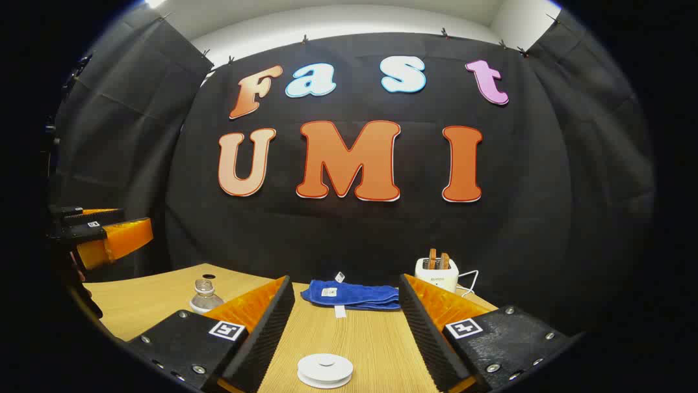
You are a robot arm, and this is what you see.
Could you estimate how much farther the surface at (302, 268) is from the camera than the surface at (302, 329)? The surface at (302, 268) is farther from the camera than the surface at (302, 329) by 321 millimeters.
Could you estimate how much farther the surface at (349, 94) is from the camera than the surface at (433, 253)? The surface at (349, 94) is farther from the camera than the surface at (433, 253) by 169 millimeters.
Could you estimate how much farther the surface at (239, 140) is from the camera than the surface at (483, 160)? The surface at (239, 140) is farther from the camera than the surface at (483, 160) by 161 millimeters.
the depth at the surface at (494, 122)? Looking through the camera, the surface at (494, 122) is about 599 millimeters away.
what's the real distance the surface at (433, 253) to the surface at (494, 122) The 3D distance between the surface at (433, 253) and the surface at (494, 122) comes to 590 millimeters.
